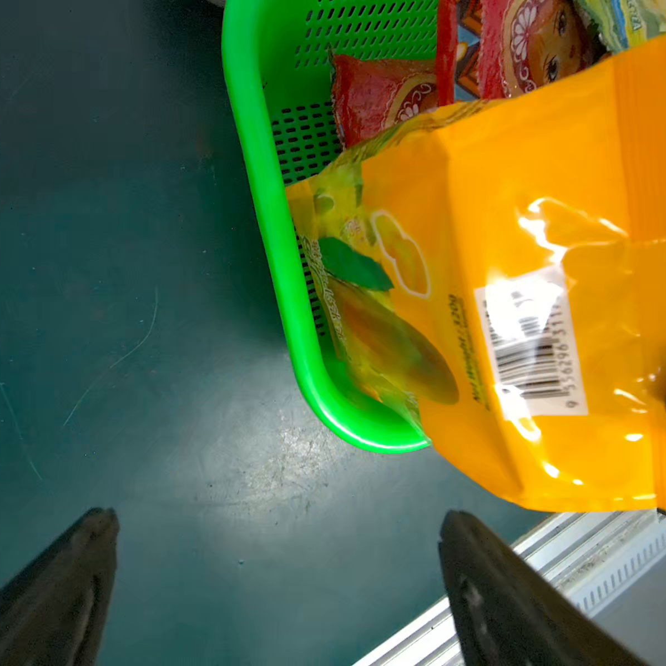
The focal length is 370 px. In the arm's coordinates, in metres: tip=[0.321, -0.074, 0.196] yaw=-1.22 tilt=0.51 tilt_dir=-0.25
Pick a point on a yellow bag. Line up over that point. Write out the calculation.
Yellow bag: at (532, 243)
Spot straight below the gripper: (202, 384)
Gap right in the image ≈ 0.067 m
Gap up in the image ≈ 0.070 m
Image right, in the arm's axes = (cos(yaw), sin(yaw)) = (cos(-1.22), sin(-1.22)) = (0.344, -0.939)
Image up, in the arm's axes = (-sin(yaw), cos(yaw)) = (0.939, 0.344)
Move = gap right × image right + gap up × image up = 0.067 × (0.344, -0.939) + 0.070 × (0.939, 0.344) = (0.089, -0.039) m
Target = tip + move = (0.321, -0.074) + (0.089, -0.039) = (0.410, -0.113) m
Distance to move = √(0.089² + (-0.039)²) = 0.097 m
Lined up before moving (within 0.02 m)? 0.097 ≥ 0.02, so no
